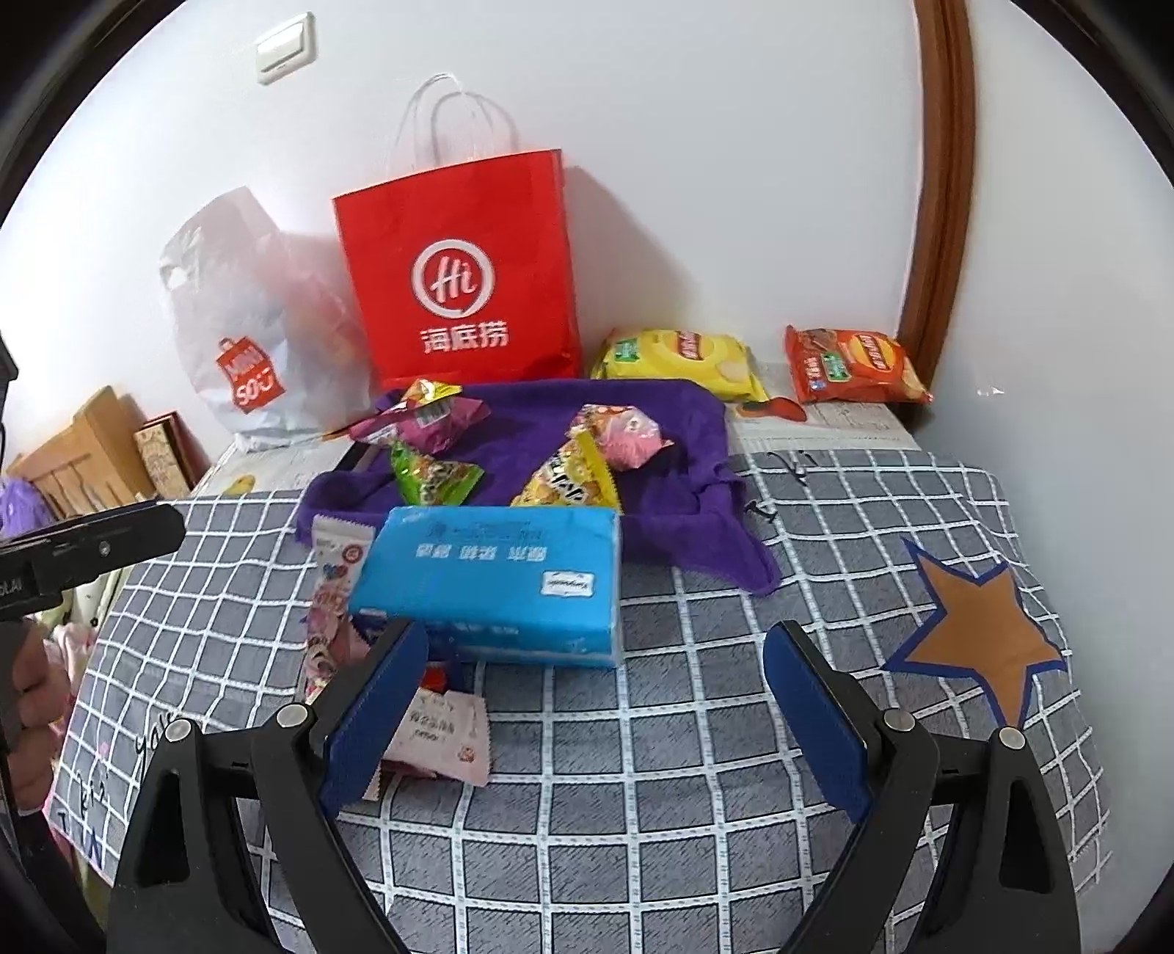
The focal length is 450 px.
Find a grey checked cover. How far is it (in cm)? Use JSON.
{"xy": [654, 809], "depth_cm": 18.5}
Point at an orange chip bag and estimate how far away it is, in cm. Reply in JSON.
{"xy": [833, 365], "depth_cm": 46.7}
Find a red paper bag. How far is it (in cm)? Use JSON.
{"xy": [458, 256], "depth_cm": 37.7}
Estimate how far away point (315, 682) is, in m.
0.232
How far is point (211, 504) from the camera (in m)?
0.366
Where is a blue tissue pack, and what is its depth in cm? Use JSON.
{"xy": [519, 584], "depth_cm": 23.4}
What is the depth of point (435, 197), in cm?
33.3
